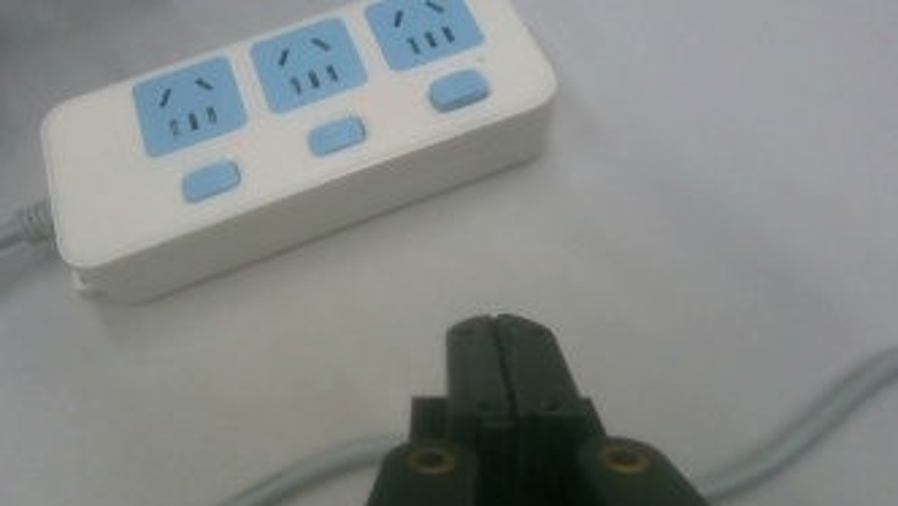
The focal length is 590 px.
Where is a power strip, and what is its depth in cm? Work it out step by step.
Location: (247, 150)
Opposite edges: (54, 218), (538, 53)
Apparent size = √((538 - 54)² + (218 - 53)²) = 511 px
True size ≈ 16.3 cm
Depth = focal length · true size / apparent size = 590 · 16.3 / 511 = 18.8 cm
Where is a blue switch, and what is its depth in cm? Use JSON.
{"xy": [458, 90], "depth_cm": 18.7}
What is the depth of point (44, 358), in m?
0.20
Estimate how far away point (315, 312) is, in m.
0.20
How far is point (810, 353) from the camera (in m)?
0.18
